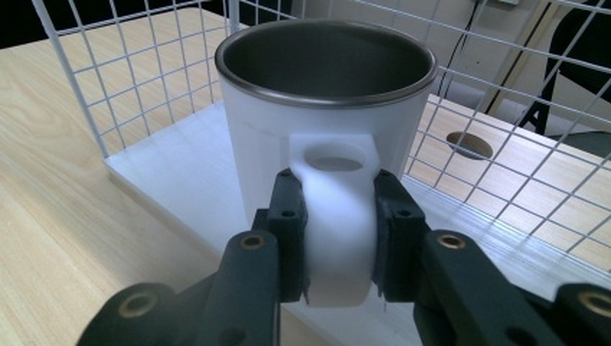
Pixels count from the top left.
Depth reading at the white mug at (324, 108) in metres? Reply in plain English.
Estimated at 0.087 m.
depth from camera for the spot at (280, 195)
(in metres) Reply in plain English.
I'd say 0.082 m.
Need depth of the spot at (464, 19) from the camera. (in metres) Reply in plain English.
It's roughly 1.356 m from the lens.
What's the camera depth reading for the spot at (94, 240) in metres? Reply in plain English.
Roughly 0.218 m from the viewpoint.
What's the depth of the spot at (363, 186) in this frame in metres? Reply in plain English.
The depth is 0.083 m.
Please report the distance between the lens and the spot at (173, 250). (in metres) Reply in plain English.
The depth is 0.218 m.
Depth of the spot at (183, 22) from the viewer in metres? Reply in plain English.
That's 0.535 m.
